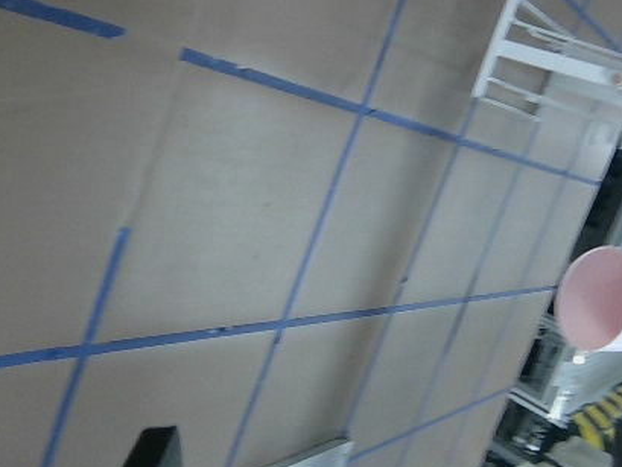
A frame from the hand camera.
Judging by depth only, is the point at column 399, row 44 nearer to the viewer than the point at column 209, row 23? No
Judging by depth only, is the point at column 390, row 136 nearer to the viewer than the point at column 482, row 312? Yes
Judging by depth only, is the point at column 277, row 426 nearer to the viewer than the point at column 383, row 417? Yes
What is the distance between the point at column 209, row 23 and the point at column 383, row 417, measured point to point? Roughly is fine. Approximately 715 mm.
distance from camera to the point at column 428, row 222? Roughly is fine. Maybe 931 mm.
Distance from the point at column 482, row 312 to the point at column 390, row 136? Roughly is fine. About 546 mm apart.
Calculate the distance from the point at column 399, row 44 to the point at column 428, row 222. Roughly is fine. Estimated: 284 mm.
